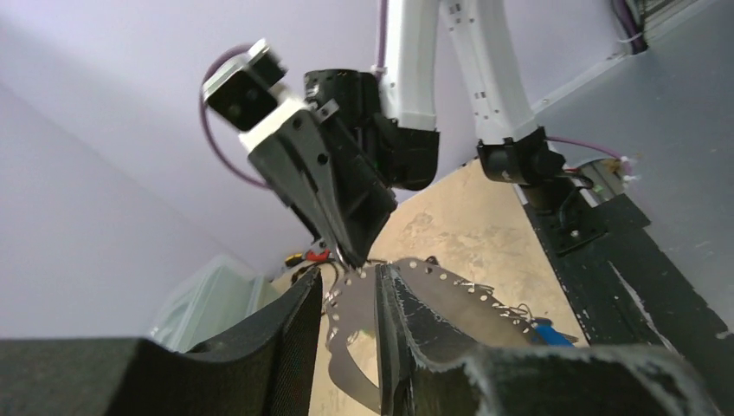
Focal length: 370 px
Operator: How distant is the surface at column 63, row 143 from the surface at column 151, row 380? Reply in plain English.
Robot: Around 1036 mm, point to point.
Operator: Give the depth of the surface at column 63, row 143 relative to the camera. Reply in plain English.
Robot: 813 mm, roughly.
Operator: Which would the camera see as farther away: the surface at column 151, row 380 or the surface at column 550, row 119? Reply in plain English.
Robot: Probably the surface at column 550, row 119.
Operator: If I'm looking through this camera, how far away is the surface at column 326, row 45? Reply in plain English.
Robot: 706 mm from the camera.
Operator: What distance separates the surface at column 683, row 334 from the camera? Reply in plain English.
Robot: The camera is 347 mm from the surface at column 683, row 334.
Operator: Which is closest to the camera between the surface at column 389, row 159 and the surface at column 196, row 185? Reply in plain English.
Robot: Looks like the surface at column 389, row 159.
